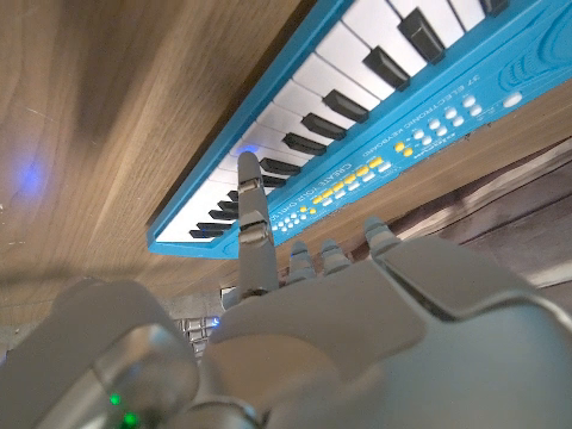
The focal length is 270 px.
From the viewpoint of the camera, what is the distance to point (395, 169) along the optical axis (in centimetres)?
23.7

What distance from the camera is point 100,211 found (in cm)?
26.4

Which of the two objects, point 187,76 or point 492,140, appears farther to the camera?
point 492,140

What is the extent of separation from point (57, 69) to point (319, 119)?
0.144 metres

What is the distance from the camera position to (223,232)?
306 mm

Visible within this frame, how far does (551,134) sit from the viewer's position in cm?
43.8

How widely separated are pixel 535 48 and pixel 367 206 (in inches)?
14.72

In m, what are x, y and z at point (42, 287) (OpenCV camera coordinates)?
(-0.409, 0.113, 0.424)

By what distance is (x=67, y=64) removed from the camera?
0.434 ft

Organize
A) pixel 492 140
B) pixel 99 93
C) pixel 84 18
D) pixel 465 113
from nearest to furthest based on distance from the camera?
pixel 84 18 < pixel 99 93 < pixel 465 113 < pixel 492 140

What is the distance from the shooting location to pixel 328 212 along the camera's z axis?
28.9 cm

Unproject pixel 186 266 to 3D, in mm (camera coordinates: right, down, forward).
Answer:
(-209, 100, 546)

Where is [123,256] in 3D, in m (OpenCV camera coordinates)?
(-0.252, 0.060, 0.399)

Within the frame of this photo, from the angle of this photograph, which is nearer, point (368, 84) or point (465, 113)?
point (368, 84)

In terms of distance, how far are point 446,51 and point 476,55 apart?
0.048ft

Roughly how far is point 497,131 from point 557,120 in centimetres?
10.3

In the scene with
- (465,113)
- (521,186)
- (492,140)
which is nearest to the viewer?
(465,113)

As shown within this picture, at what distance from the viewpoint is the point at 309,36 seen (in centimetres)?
12.6

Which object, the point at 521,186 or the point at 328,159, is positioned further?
the point at 521,186

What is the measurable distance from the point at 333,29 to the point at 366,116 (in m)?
0.066

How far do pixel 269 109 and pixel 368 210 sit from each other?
43.1 cm

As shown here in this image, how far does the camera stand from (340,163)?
0.213 metres

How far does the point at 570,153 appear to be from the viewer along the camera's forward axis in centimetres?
49.6
